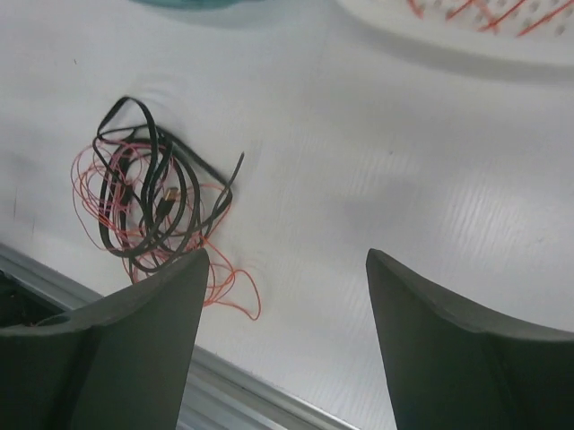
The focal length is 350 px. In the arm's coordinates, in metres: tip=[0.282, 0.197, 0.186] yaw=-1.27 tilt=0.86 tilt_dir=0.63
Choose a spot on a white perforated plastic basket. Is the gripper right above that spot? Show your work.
White perforated plastic basket: at (526, 33)
Where the gripper would land: (357, 223)
Gap right in the picture ~ 0.123 m
Gap up in the picture ~ 0.143 m
Picture right, in the arm's axes = (cos(yaw), sin(yaw)) = (cos(-1.27), sin(-1.27)) = (0.296, -0.955)
Picture up, in the arm's axes = (-sin(yaw), cos(yaw)) = (0.955, 0.296)
Move = gap right * picture right + gap up * picture up = 0.123 * (0.296, -0.955) + 0.143 * (0.955, 0.296) = (0.173, -0.075) m
New position = tip + move = (0.282, 0.197) + (0.173, -0.075) = (0.455, 0.122) m
Distance to move = sqrt(0.173**2 + (-0.075)**2) = 0.189 m
Lined up (within 0.02 m)? 0.189 >= 0.02, so no
